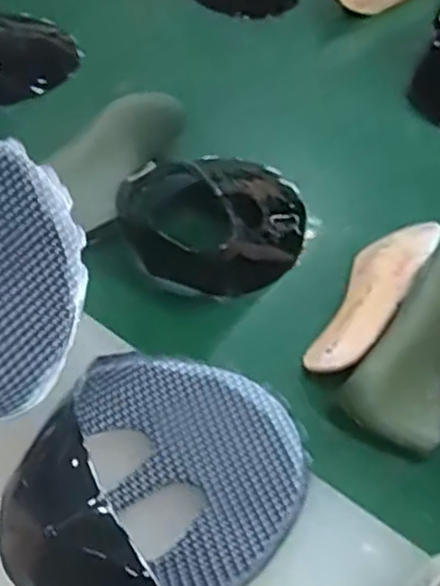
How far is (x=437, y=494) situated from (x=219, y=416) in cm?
15.5

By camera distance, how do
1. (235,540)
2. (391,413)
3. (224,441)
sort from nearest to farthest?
(235,540)
(224,441)
(391,413)

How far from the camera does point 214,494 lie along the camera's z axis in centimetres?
37.4

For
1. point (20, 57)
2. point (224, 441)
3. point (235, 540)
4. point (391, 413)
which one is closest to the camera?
point (235, 540)

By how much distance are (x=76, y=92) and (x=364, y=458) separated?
471 mm

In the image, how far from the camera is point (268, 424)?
41.8 centimetres

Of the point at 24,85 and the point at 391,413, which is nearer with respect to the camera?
the point at 391,413

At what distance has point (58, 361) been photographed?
1.198 ft

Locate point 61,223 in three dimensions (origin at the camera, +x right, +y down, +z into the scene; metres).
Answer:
(-0.088, -0.038, 0.390)

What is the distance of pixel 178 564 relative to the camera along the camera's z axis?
331 millimetres

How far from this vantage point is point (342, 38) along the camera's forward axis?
2.773 ft

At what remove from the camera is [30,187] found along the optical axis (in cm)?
38.1

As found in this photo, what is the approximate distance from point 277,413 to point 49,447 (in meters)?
0.149

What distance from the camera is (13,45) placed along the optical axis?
0.703 m

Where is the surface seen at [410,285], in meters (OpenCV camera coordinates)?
(0.133, -0.004, 0.518)

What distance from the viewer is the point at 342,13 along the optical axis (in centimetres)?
85.9

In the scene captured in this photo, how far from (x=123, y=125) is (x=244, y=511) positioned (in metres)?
0.336

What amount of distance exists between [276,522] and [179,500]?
5.2cm

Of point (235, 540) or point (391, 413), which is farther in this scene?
point (391, 413)

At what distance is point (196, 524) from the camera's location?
13.93 inches

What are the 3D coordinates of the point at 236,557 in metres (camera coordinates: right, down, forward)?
(0.008, 0.129, 0.336)

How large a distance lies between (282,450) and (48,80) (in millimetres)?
488

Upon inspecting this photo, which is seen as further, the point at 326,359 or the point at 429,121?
the point at 429,121
